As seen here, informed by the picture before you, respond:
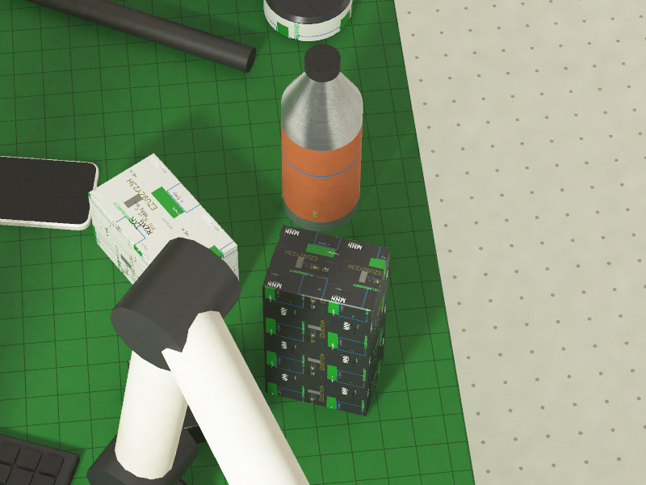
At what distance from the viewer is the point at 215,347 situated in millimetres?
1356

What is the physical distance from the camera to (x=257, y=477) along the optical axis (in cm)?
132.7

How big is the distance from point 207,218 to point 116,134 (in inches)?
7.39

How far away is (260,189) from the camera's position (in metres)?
1.915

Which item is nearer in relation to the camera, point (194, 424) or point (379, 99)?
point (194, 424)

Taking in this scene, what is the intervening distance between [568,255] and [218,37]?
800mm

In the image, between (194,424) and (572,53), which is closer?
(194,424)

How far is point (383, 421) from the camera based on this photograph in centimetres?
178.3

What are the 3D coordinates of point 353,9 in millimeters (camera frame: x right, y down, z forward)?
(29, -224, 2034)

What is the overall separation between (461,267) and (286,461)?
1315mm

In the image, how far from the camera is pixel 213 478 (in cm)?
175.2

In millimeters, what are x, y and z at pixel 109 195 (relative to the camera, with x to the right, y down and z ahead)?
(-184, -41, 1818)

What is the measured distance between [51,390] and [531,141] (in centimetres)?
109.7

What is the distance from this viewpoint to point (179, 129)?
1952 millimetres

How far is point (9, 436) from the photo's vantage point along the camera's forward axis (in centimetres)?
175.9

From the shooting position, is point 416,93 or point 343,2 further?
point 416,93

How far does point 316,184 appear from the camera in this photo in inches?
72.07
